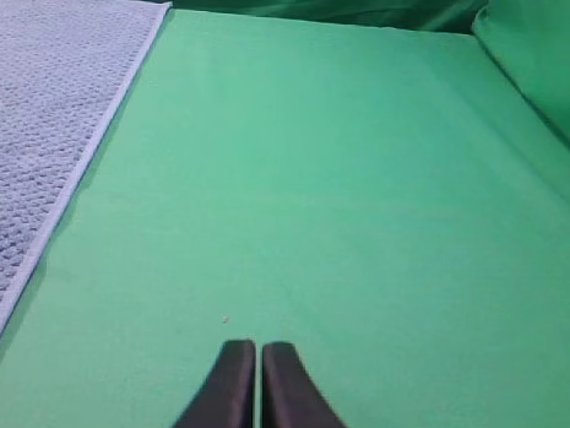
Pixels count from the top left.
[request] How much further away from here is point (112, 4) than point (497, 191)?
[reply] 0.227 m
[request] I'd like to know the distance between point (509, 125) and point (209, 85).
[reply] 0.251 m
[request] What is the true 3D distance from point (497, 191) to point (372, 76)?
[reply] 0.190 m
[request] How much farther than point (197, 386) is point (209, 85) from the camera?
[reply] 0.248 m
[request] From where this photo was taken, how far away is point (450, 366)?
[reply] 0.295 m
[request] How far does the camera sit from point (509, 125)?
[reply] 0.503 m
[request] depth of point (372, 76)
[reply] 0.561 m
